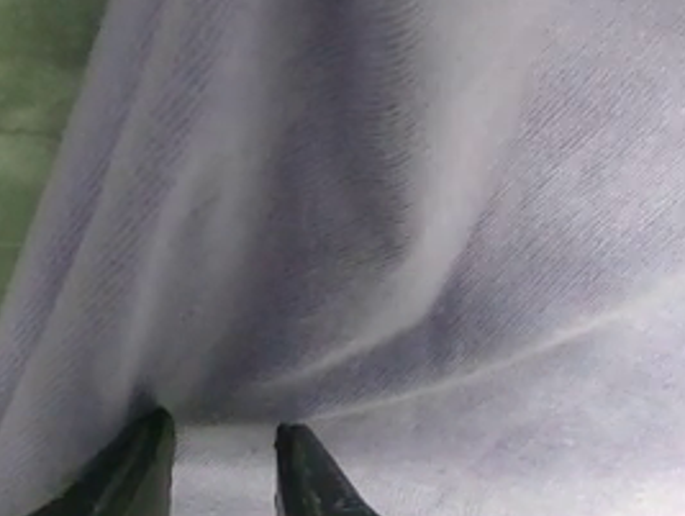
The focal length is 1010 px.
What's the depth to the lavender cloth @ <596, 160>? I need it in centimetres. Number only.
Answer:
12.7
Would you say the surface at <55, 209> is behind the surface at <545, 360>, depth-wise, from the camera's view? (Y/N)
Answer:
N
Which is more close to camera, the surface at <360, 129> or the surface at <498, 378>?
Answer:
surface at <360, 129>
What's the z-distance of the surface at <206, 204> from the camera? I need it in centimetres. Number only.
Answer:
11.7
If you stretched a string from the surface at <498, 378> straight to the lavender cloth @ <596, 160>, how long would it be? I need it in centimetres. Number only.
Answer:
3.9
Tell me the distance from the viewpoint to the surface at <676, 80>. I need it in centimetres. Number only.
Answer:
12.4
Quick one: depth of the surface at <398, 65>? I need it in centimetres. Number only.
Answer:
11.0
